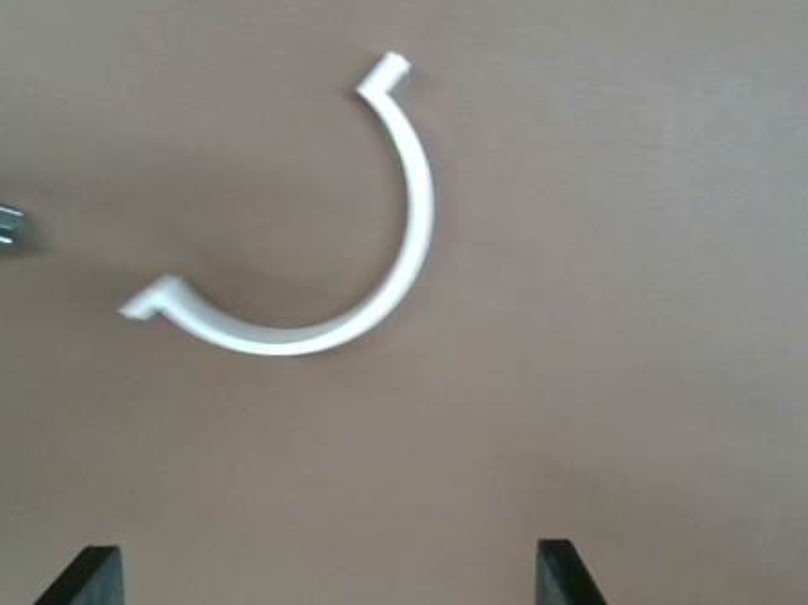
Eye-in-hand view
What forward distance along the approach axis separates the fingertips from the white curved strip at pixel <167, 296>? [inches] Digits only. 8.5
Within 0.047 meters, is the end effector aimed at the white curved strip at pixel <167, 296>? No.
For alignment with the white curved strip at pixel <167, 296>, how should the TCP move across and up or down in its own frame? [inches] left: 4.0, up: 1.7
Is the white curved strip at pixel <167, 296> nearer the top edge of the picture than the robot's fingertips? Yes.
